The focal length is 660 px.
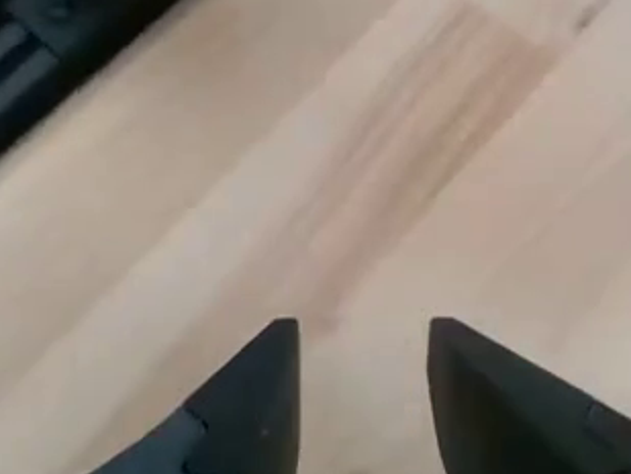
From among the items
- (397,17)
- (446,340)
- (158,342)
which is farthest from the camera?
(397,17)

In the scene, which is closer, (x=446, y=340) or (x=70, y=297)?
(x=446, y=340)

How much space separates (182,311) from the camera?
0.529 ft

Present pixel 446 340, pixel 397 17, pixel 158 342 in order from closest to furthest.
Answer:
1. pixel 446 340
2. pixel 158 342
3. pixel 397 17

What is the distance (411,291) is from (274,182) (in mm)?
45

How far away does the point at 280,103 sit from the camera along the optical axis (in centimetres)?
18.1

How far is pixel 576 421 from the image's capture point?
71 mm

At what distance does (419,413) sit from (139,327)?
70 mm

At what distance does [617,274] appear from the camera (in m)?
0.169

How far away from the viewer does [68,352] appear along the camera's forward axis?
0.515 feet

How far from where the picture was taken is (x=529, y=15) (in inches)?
7.58

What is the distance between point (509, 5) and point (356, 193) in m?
0.075

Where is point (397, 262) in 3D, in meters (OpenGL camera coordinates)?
(0.021, -0.007, -0.167)

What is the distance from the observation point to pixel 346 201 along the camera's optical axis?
0.172m

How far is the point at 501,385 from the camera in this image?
81 mm

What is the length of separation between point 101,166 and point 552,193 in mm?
120

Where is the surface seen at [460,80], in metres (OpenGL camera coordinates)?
(0.040, 0.044, -0.185)

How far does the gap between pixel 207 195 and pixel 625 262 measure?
4.31 inches

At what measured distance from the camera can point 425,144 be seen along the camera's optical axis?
17.8 centimetres

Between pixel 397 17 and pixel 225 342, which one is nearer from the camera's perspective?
pixel 225 342

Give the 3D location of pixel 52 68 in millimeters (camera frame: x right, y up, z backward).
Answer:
(-72, 46, -178)

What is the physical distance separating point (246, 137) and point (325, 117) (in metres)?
0.022
